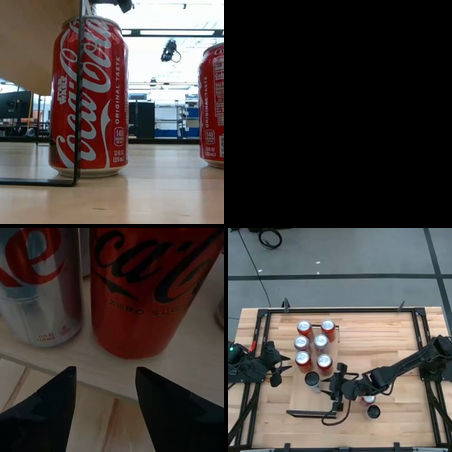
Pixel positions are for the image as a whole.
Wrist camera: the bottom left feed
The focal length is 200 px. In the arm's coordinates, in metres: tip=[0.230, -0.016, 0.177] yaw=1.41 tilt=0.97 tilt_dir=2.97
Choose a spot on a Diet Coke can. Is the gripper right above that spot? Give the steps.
Diet Coke can: at (33, 284)
Spot straight below the gripper: (95, 440)
Error right in the picture ≈ -0.041 m
Error up in the picture ≈ 0.043 m
Picture right, in the arm's axes = (cos(yaw), sin(yaw)) = (cos(1.41), sin(1.41)) = (0.160, 0.987)
Picture up, in the arm's axes = (-sin(yaw), cos(yaw)) = (-0.987, 0.160)
Move = error right × picture right + error up × picture up = -0.041 × (0.160, 0.987) + 0.043 × (-0.987, 0.160) = (-0.049, -0.034) m
Goal = tip + move = (0.230, -0.016) + (-0.049, -0.034) = (0.181, -0.050) m
Length of the move = √((-0.049)² + (-0.034)²) = 0.060 m
Lined up (within 0.02 m)? 0.060 ≥ 0.02, so no
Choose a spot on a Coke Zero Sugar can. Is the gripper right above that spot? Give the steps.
Coke Zero Sugar can: at (153, 287)
Spot straight below the gripper: (95, 440)
Error right in the picture ≈ 0.018 m
Error up in the picture ≈ 0.024 m
Picture right, in the arm's axes = (cos(yaw), sin(yaw)) = (cos(1.41), sin(1.41)) = (0.160, 0.987)
Picture up, in the arm's axes = (-sin(yaw), cos(yaw)) = (-0.987, 0.160)
Move = error right × picture right + error up × picture up = 0.018 × (0.160, 0.987) + 0.024 × (-0.987, 0.160) = (-0.021, 0.022) m
Goal = tip + move = (0.230, -0.016) + (-0.021, 0.022) = (0.209, 0.006) m
Length of the move = √((-0.021)² + 0.022²) = 0.030 m
Lined up (within 0.02 m)? 0.030 ≥ 0.02, so no
